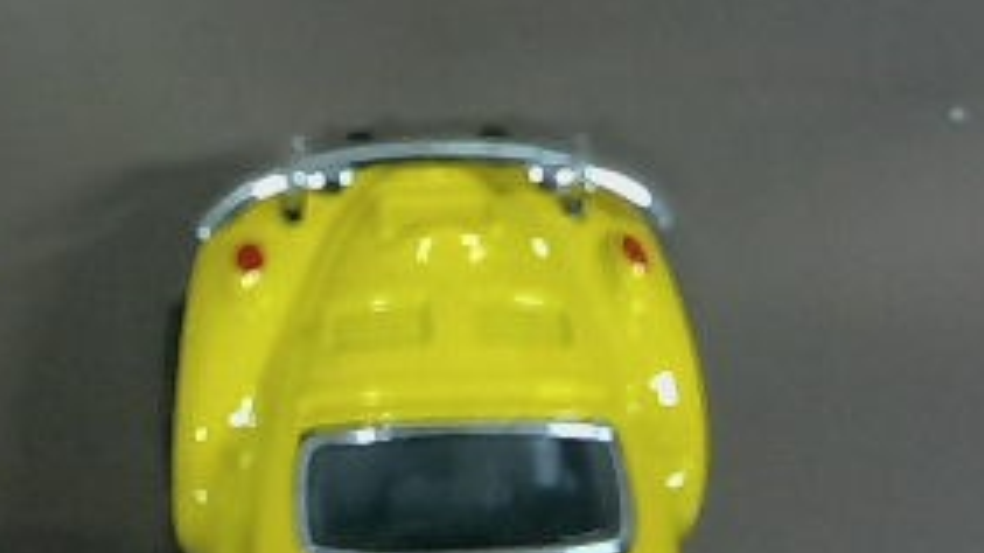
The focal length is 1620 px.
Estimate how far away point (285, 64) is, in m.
0.16
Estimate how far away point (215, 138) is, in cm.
15.8
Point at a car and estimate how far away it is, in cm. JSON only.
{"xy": [439, 533], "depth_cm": 12.3}
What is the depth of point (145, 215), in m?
0.16
